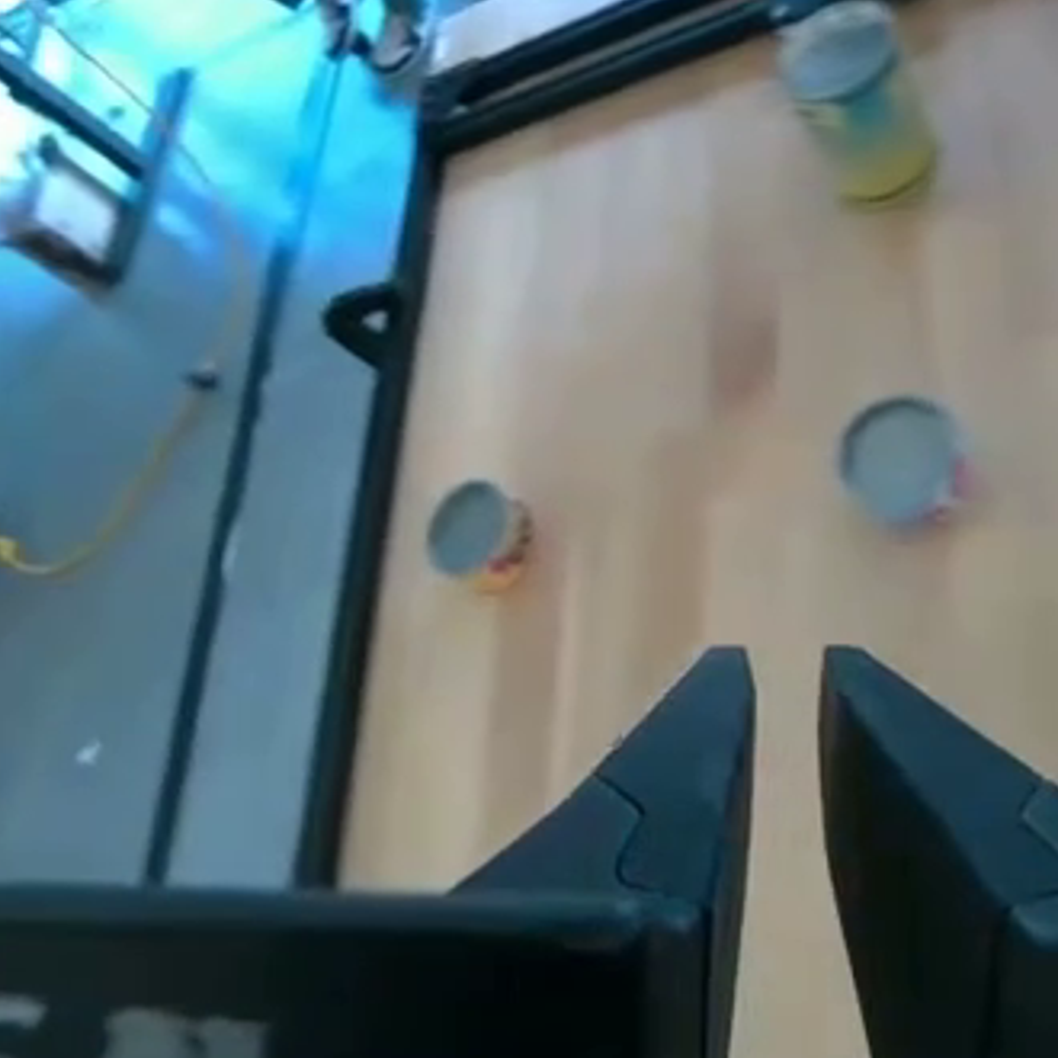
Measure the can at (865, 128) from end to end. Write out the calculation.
Real span ≈ 11.3 cm
Opposite edges: (825, 11), (890, 199)
Apparent span = √((890 - 825)² + (199 - 11)²) = 199 px
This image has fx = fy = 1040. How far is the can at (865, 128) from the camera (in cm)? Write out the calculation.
Distance = focal length × real span / apparent span = 1040 × 11.3 / 199 = 59.1 cm
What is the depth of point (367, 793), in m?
0.637
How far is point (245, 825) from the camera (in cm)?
185.3
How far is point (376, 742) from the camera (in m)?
0.650
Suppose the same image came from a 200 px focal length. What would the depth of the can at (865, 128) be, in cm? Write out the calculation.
Distance = focal length × real span / apparent span = 200 × 11.3 / 199 = 11.4 cm
